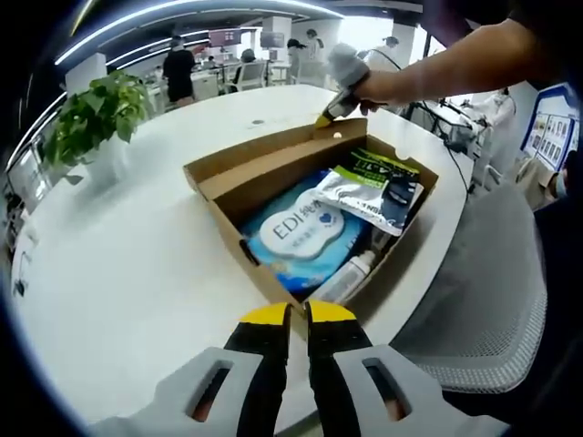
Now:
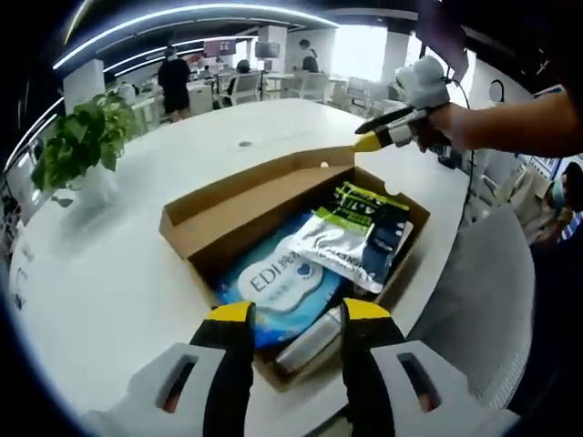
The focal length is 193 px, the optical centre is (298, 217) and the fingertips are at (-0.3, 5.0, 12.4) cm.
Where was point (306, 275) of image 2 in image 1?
[328, 223]
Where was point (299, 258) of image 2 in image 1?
[320, 207]
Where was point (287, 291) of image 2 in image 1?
[310, 238]
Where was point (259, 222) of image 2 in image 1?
[280, 175]
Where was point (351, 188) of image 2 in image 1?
[364, 153]
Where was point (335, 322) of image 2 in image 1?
[359, 271]
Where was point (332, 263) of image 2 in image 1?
[353, 209]
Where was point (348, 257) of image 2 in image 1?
[368, 206]
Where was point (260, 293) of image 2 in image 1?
[284, 240]
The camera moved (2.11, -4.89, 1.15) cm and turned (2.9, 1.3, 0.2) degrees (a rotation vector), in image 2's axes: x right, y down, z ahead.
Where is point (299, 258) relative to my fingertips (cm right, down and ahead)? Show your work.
Same point in image 1: (320, 207)
Lens distortion: small
With the camera's turn undone = (320, 207) rotated by (-2.9, -1.3, -0.2) degrees = (316, 217)
Disparity in y = 217 - 258 = -41 px
Pixels from centre = 217 - 217 = 0 px
Depth = (focal length * move down - pixels from centre * move ahead) / disparity = (193 * (-4.89) - 0 * 1.15) / (-41) = (-943.77 - 0) / (-41) = -943.77 / (-41) = 23.0 cm
Right of the camera = (x - centre x) * depth / focal length = (299 - 298) * 23.0 / 193 = 0.1 cm
Down from the camera = (y - centre y) * depth / focal length = (258 - 217) * 23.0 / 193 = 4.9 cm
From the fingertips = (right, down, depth) - fingertips = (0.1, 4.9, 23.0) - (-0.3, 5.0, 12.4) = (0.4, -0.1, 10.6) cm
If I closed now, would that point be between the fingertips? no
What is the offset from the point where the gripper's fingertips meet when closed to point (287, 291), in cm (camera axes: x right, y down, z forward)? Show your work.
Same point in image 1: (310, 238)
Lens distortion: too large to triangulate
Depth ≈ 20.6 cm
Right of the camera ≈ -1.3 cm
Down from the camera ≈ 8.4 cm
From the fingertips = (right, down, depth) - fingertips = (-1.3, 8.4, 20.6) - (-0.3, 5.0, 12.4) = (-1.0, 3.4, 8.2) cm
If I closed now, would that point be between the fingertips? no
